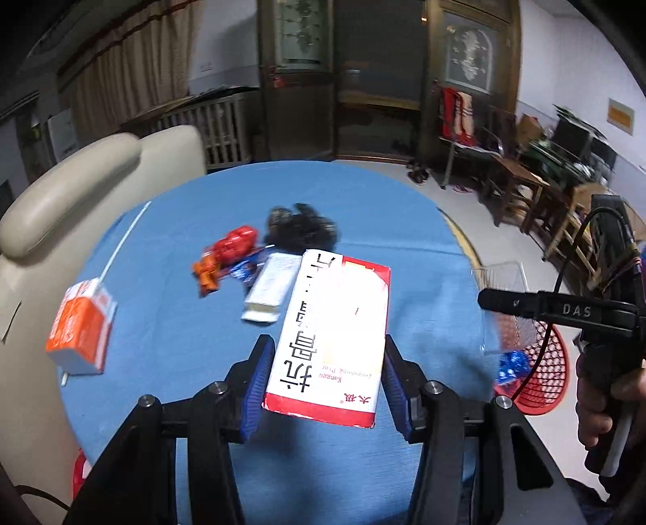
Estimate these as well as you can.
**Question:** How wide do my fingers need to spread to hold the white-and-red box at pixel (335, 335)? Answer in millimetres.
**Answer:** 42 mm

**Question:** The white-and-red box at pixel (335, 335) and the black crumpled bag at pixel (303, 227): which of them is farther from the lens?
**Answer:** The black crumpled bag

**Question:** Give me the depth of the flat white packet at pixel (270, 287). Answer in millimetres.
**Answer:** 326 mm

